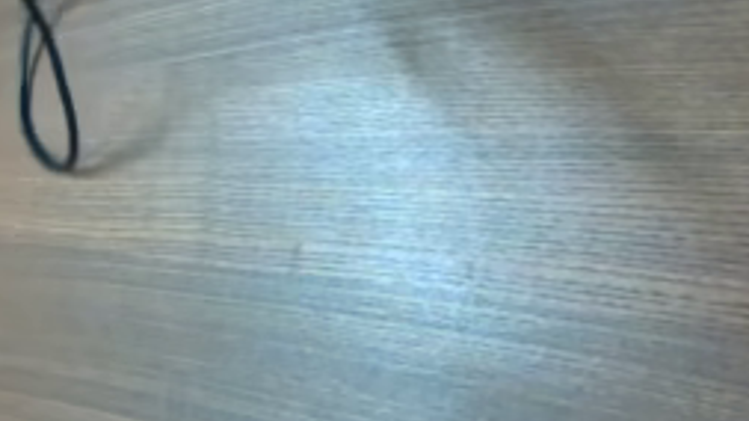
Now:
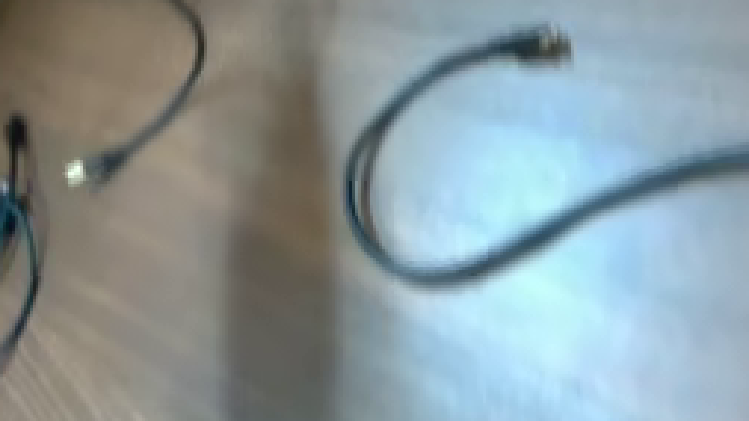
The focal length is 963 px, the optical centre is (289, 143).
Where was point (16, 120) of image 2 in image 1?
out of view
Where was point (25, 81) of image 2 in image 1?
out of view
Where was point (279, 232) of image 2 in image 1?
out of view
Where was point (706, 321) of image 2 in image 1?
[270, 157]
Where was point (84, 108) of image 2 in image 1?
out of view
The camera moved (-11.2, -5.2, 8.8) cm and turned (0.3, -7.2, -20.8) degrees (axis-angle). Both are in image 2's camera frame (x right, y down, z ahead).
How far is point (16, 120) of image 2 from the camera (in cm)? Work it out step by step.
Same point in image 1: out of view, so can't triangulate
Estimated depth: about 77.1 cm
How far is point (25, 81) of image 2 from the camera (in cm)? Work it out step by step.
Same point in image 1: out of view, so can't triangulate
Estimated depth: about 79.0 cm
